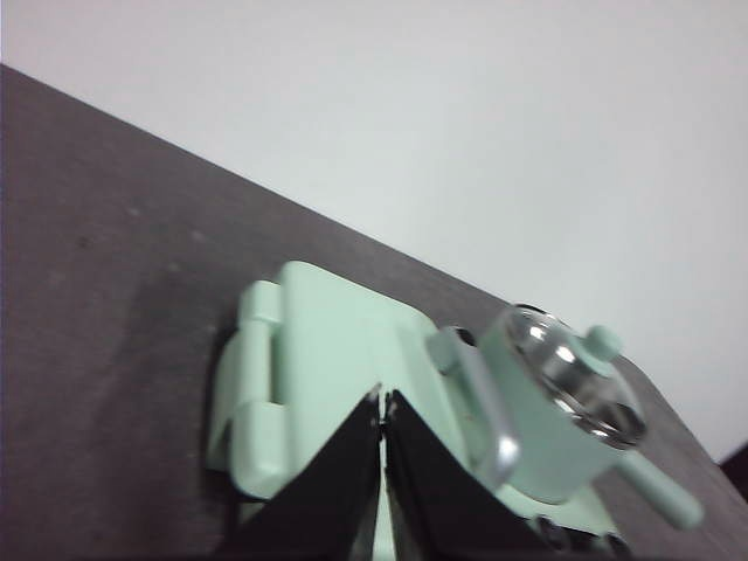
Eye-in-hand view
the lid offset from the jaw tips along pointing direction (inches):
11.6
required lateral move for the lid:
right
